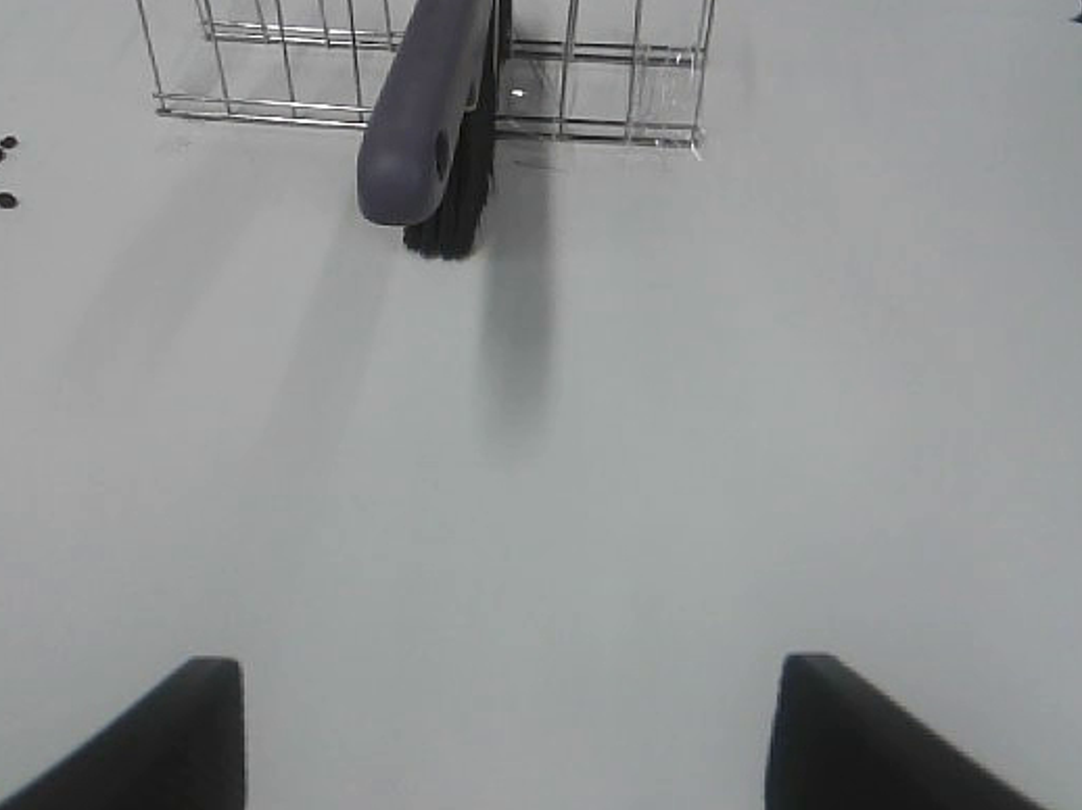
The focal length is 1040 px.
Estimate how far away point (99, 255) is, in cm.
50.4
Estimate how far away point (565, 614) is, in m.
0.39
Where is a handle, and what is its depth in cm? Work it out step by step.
Position in the image: (410, 140)
Edges: (383, 92), (461, 117)
Apparent span = √((461 − 383)² + (117 − 92)²) = 82 px
Real span ≈ 2.7 cm
Depth = focal length × real span ÷ apparent span = 1040 × 2.7 ÷ 82 = 34.2 cm
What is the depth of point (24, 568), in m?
0.40
